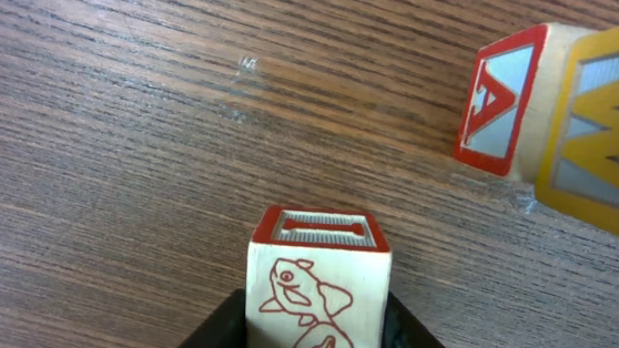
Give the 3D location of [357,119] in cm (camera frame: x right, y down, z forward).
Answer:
(1.3, -1.5, 9.8)

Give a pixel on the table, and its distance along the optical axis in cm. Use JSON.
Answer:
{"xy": [93, 142], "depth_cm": 10.2}

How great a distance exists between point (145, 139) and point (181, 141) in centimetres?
1.0

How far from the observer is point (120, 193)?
0.342 ft

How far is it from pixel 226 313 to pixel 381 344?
0.114ft

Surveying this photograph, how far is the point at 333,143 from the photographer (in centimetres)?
9.9

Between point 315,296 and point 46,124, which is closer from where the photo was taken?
point 315,296

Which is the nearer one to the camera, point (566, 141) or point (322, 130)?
point (566, 141)

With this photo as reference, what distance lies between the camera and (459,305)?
0.107 m

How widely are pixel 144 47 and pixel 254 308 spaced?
0.073m

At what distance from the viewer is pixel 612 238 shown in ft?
0.335

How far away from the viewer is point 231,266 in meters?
0.107

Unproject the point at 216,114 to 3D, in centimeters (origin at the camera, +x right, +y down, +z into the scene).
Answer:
(-2.5, -1.6, 9.9)

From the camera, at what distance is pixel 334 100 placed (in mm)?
97

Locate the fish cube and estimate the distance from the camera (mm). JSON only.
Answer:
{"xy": [318, 297], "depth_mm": 78}

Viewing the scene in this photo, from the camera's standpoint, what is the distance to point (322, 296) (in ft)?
0.256

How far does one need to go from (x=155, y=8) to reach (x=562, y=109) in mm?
97

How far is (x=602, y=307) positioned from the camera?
0.106 m
